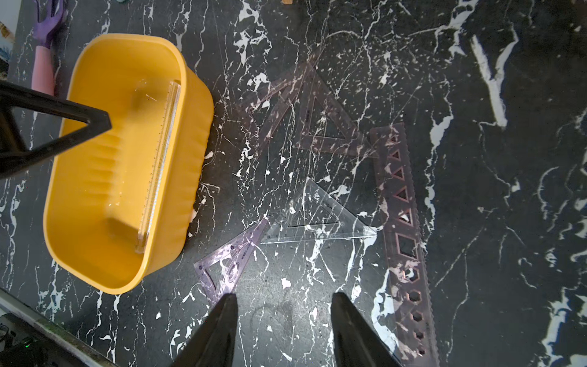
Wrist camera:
Checking: how far is the spot at [281, 38] from my camera right now? Report lengths in inches. Answer: 9.6
Checking: how far is the spot at [337, 189] from my camera right now? Report lengths in inches. Answer: 8.5
Checking: how far is the loose rulers seen at [321, 207] from my camera right now? Report lengths in inches. Answer: 8.7
Checking: how far is the spot at [375, 38] from my camera right now? Report lengths in inches. Answer: 8.4
